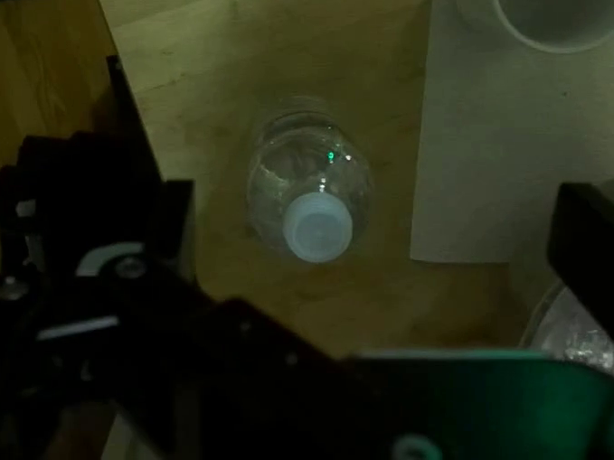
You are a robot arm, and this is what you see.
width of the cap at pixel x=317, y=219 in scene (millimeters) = 28
